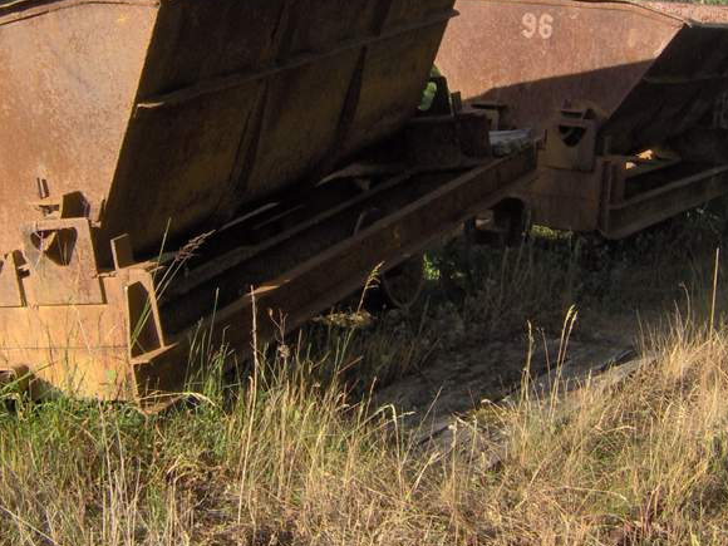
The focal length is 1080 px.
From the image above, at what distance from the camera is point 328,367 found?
18.0 ft

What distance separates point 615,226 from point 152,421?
181 inches

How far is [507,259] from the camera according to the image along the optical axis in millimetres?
7453

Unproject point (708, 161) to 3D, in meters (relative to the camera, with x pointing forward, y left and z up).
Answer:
(10.14, -3.19, 1.04)

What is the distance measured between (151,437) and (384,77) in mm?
2988

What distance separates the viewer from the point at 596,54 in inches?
316

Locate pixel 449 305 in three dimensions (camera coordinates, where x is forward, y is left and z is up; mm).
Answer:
(6854, -538, -203)

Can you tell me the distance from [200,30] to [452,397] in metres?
2.41

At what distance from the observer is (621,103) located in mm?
7977

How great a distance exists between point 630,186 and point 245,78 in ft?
16.7

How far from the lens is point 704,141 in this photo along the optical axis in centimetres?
1020

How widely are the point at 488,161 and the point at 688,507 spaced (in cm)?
307

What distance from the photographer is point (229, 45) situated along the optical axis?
4.50m

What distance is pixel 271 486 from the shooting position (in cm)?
399

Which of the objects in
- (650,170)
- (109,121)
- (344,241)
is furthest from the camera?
(650,170)

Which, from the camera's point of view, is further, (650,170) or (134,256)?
(650,170)

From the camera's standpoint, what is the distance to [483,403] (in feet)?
17.6

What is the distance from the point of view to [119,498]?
3.61 metres

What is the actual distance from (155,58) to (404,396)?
95.4 inches

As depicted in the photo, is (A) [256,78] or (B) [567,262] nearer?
(A) [256,78]

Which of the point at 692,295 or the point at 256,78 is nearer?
the point at 256,78

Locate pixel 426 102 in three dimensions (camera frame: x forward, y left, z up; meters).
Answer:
(9.81, -0.56, 1.56)

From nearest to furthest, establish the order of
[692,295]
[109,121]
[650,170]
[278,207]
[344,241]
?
[109,121] → [344,241] → [278,207] → [692,295] → [650,170]
